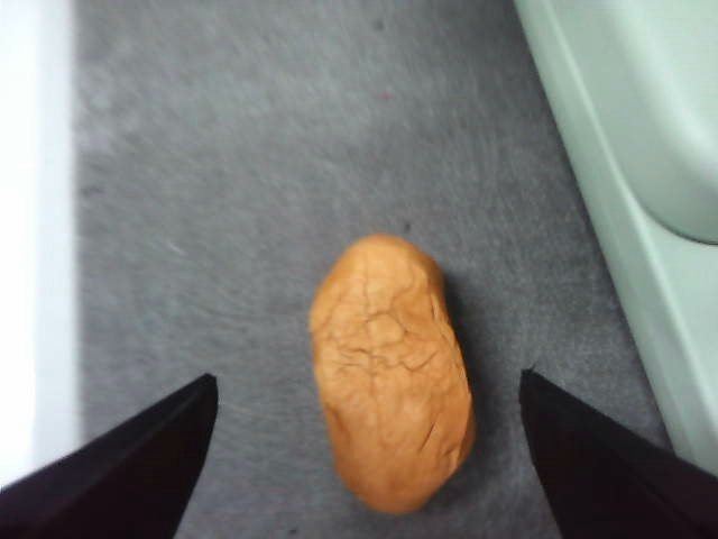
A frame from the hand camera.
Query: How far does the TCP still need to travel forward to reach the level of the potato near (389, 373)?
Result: 2.8 cm
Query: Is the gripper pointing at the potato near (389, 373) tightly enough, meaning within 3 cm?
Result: yes
